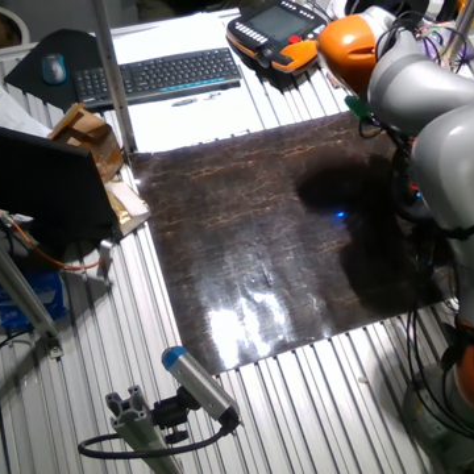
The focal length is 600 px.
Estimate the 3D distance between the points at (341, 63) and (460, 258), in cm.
45.4
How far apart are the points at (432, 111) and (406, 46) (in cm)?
15.5
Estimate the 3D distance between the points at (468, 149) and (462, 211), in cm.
9.3
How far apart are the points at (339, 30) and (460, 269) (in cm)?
51.6
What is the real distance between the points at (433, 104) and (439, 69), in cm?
6.7
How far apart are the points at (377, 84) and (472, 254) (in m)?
0.345
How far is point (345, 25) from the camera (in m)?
1.155
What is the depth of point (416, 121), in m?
1.021
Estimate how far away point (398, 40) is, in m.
1.105
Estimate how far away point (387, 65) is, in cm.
104.7
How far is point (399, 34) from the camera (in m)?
1.112
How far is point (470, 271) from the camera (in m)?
0.953
